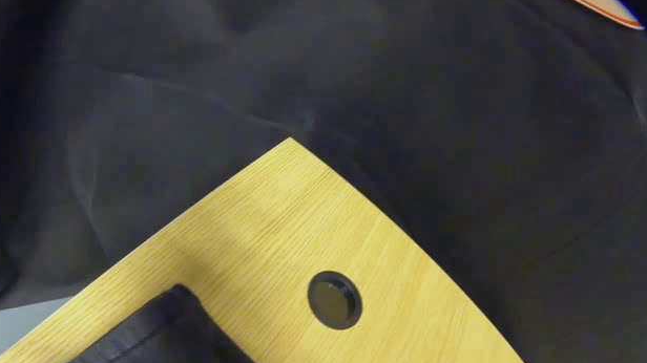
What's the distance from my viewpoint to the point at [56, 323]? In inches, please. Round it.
approx. 5 inches
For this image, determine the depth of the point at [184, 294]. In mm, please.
approx. 165 millimetres
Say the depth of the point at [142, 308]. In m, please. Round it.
approx. 0.14 metres
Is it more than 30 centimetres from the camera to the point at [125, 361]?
no
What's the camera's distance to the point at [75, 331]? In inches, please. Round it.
approx. 5 inches
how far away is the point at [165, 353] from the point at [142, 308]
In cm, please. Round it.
approx. 3 centimetres
